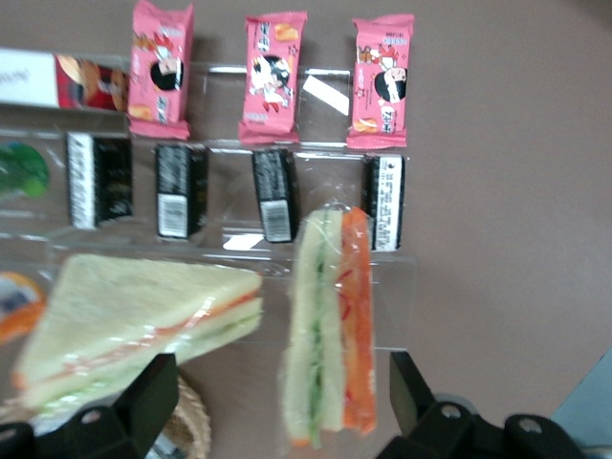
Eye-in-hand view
- measured depth of the surface at [162, 289]: 248 millimeters
- measured depth of the surface at [455, 349]: 458 millimeters
- measured depth of the surface at [202, 206]: 310 millimeters
- measured depth of the surface at [156, 387]: 123 millimeters
